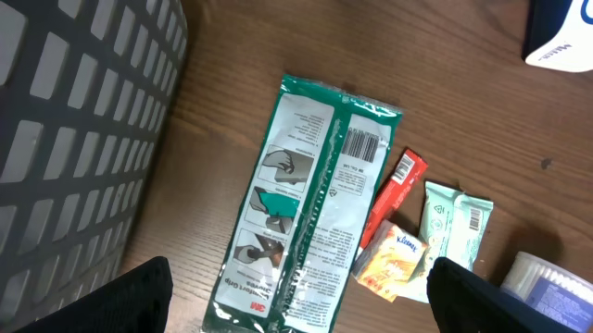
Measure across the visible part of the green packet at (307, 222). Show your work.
Physical span ≈ 13.1 cm
Edge pixels: (243, 201), (359, 239)
Span in the image = √((359 - 243)² + (239 - 201)²) = 122 px
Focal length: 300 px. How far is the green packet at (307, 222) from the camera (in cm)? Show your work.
Distance = focal length · physical span / span in the image = 300 · 13.1 / 122 = 32.2 cm
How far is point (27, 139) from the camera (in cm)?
11.9
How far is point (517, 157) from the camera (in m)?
0.364
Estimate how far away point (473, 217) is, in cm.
33.6
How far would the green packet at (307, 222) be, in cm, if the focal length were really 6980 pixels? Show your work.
Distance = focal length · physical span / span in the image = 6980 · 13.1 / 122 = 749.5 cm
